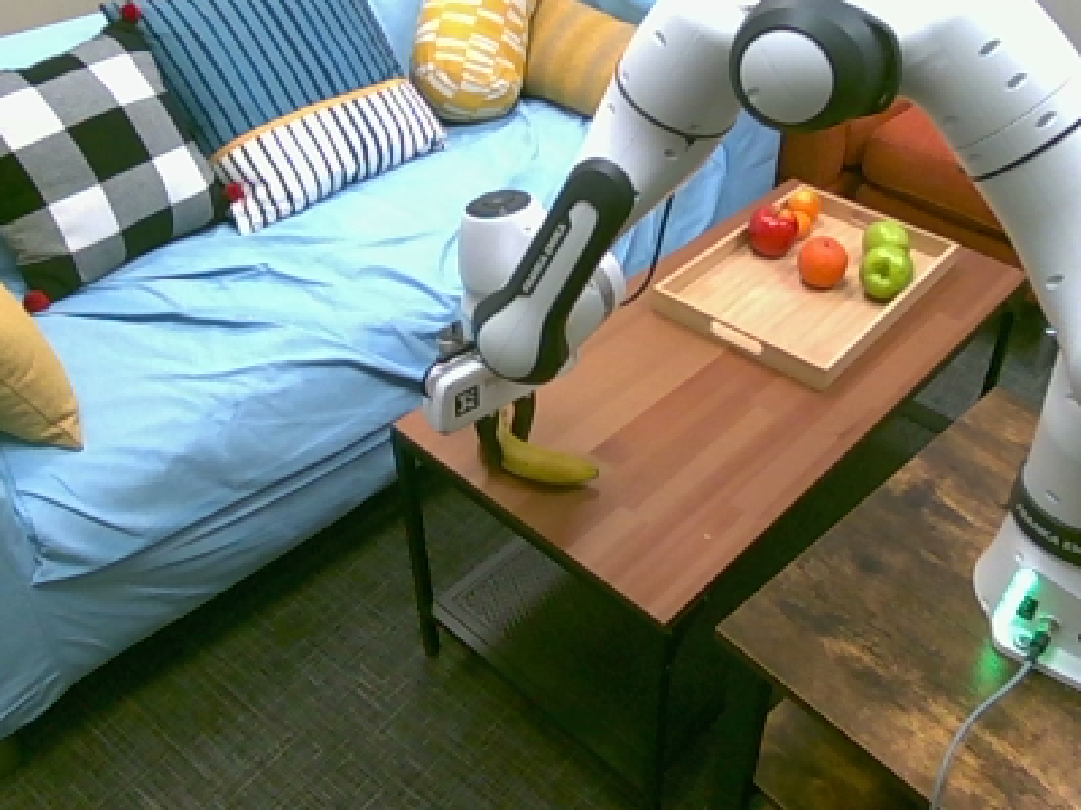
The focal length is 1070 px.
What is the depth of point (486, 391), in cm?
118.1
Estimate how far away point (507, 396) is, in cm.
120.9
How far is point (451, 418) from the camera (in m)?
1.161
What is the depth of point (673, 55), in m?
0.871
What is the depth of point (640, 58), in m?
0.897
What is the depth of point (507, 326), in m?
1.001
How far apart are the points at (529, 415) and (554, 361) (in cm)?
26.9
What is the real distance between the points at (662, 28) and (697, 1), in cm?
3.8
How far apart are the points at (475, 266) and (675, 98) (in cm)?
31.0
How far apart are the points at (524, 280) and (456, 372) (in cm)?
20.4
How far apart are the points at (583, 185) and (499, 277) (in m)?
0.204
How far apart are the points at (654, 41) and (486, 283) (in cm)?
33.2
